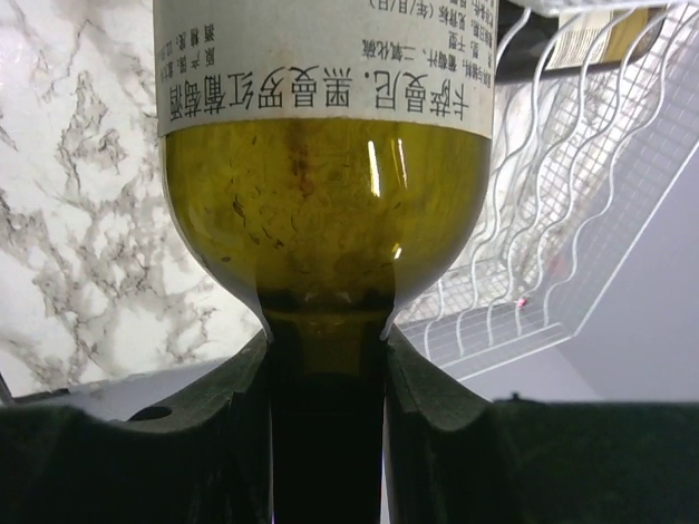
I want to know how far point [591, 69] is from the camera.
34.5 cm

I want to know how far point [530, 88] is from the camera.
43.6 cm

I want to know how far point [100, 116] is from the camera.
30.4 cm

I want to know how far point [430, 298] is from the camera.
62.4 cm

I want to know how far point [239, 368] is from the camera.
9.6 cm

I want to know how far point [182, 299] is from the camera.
44.7 cm

